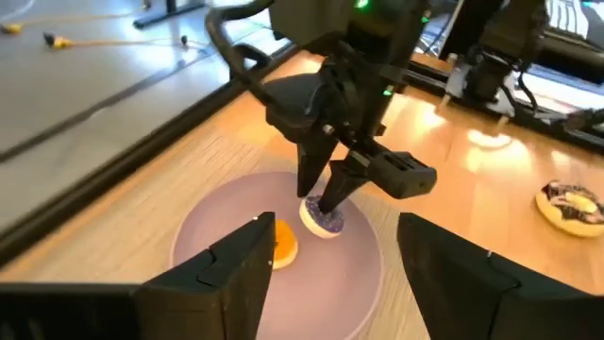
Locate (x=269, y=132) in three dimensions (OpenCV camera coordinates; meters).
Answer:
(-0.052, -0.060, 0.449)

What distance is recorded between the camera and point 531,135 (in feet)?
1.815

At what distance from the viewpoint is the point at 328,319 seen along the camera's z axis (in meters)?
0.267

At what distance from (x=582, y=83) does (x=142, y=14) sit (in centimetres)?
317.1

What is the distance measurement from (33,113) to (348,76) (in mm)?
2098

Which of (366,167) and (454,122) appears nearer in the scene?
(366,167)

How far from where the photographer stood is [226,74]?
2.241 metres

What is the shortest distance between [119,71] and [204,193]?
2.178 m

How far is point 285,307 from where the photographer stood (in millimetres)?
270

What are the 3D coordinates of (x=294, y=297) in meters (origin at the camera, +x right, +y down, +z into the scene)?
(-0.009, 0.113, 0.278)

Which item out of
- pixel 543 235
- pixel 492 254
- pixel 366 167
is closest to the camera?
pixel 492 254

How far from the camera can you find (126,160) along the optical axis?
0.353 m

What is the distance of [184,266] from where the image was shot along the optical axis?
66mm

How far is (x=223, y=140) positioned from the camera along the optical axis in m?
0.422

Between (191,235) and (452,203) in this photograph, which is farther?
(452,203)

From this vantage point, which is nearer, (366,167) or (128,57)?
(366,167)

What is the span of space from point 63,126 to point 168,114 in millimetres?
527

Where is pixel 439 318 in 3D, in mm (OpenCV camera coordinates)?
(35, 38, 79)

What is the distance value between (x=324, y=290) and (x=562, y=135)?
54.6 cm

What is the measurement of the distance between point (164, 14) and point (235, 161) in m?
3.023

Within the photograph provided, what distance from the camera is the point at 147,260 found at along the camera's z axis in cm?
28.8

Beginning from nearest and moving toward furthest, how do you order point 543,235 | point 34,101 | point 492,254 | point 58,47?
point 492,254 → point 543,235 → point 34,101 → point 58,47

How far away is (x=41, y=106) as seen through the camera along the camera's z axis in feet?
5.600
